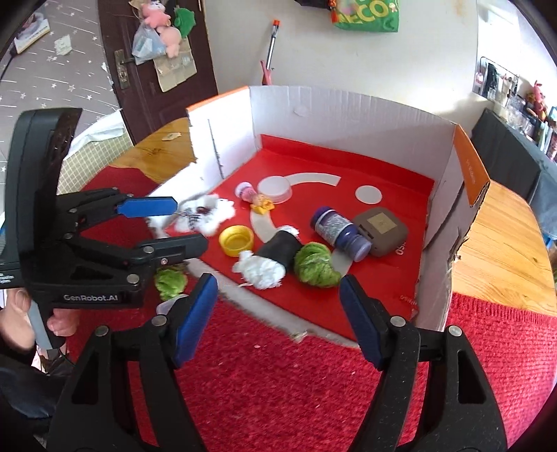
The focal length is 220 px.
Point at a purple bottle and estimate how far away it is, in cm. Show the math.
Location: (339, 231)
Opposite edges: (332, 245), (350, 221)
Size in pixels = √((350 − 332)² + (245 − 221)²) = 30 px
Physical size ≈ 2.6 cm
Distance from the camera = focal length × physical size / size in pixels = 220 × 2.6 / 30 = 19.1 cm
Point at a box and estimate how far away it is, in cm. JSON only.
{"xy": [410, 138], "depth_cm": 19.8}
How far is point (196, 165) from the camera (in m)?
0.248
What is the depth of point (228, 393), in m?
0.117
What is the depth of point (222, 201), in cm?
22.4
